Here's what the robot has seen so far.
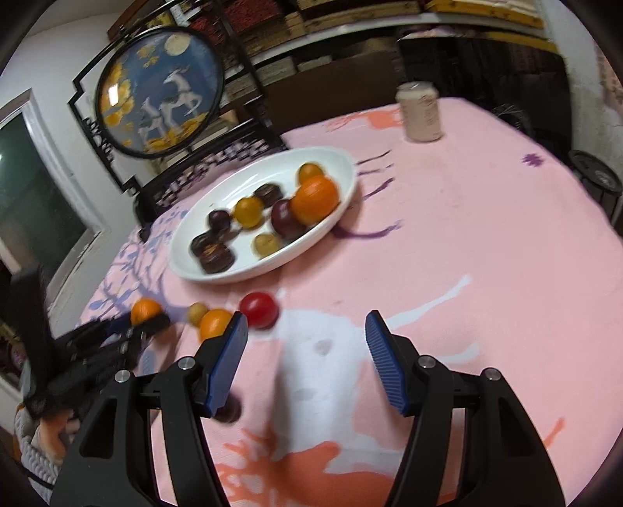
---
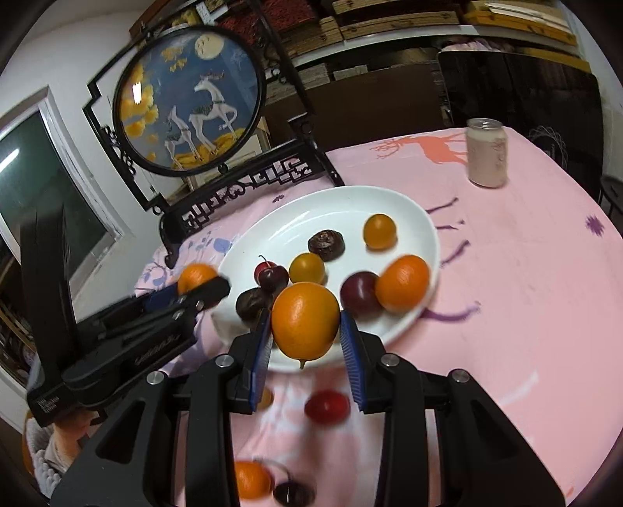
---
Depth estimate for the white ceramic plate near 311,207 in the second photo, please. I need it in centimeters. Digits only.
34.4
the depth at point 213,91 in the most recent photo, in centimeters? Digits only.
33.2
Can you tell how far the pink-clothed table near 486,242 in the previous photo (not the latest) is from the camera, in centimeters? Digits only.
15.9
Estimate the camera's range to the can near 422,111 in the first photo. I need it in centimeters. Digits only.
27.5
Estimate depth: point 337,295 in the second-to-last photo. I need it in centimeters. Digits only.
18.7
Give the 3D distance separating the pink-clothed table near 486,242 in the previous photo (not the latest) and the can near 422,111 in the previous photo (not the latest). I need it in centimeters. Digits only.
23.0
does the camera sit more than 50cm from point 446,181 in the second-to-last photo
No.
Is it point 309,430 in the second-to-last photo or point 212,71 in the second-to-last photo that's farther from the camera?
point 212,71 in the second-to-last photo
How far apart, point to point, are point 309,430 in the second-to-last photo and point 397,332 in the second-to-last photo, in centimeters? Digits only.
8.6
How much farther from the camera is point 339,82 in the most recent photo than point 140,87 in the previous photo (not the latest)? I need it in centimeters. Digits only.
53.9
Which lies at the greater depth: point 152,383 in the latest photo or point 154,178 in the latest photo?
point 154,178 in the latest photo
